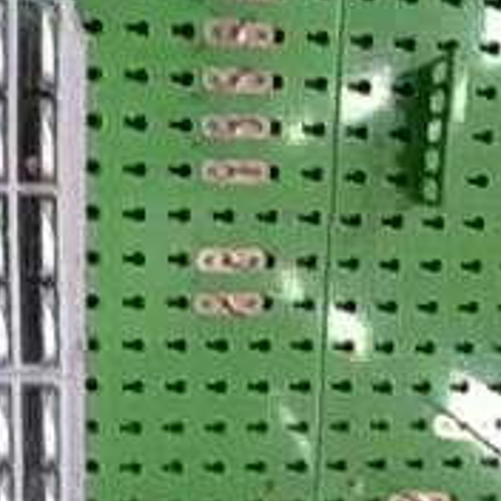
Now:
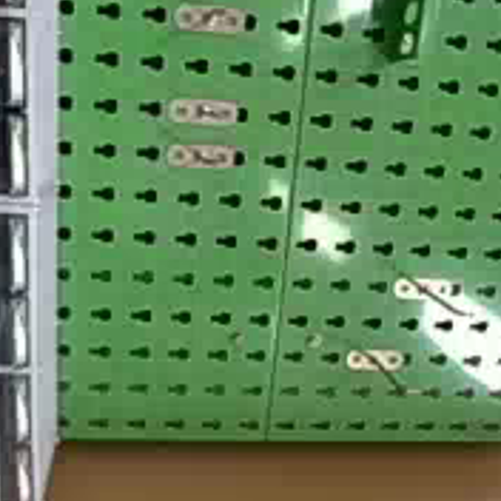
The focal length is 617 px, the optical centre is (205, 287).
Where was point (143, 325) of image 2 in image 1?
[175, 478]
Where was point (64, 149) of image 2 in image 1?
[92, 303]
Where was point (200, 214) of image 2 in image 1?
[230, 361]
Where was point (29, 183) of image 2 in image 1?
[61, 352]
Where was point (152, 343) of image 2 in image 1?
[184, 495]
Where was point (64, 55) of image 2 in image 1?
[91, 212]
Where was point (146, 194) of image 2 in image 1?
[176, 344]
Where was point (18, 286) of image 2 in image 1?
[49, 457]
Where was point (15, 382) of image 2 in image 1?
out of view
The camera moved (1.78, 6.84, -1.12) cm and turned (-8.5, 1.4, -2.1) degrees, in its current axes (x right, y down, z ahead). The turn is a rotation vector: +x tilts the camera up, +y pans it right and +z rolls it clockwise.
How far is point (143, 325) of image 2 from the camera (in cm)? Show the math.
Same point in image 1: (175, 478)
Lens distortion: small
Corrected for the turn = (175, 478) rotated by (8.5, -1.4, 2.1) degrees = (156, 380)
Parallax in y = 380 − 325 = 55 px
Pixels from centre = 380 − 287 = 93 px
Depth = (focal length × move down − pixels from centre × move ahead) ÷ parallax = (617 × 6.84 − 93 × (-1.12)) ÷ 55 = (4220.28 − (-104.16)) ÷ 55 = 4324.44 ÷ 55 = 78.6 cm
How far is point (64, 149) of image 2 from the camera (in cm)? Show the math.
Same point in image 1: (92, 303)
Lens distortion: small
Corrected for the turn = (92, 303) rotated by (8.5, -1.4, 2.1) degrees = (77, 206)
Parallax in y = 206 − 149 = 57 px
Pixels from centre = 206 − 287 = -81 px
Depth = (focal length × move down − pixels from centre × move ahead) ÷ parallax = (617 × 6.84 − (-81) × (-1.12)) ÷ 57 = (4220.28 − 90.72) ÷ 57 = 4129.56 ÷ 57 = 72.4 cm
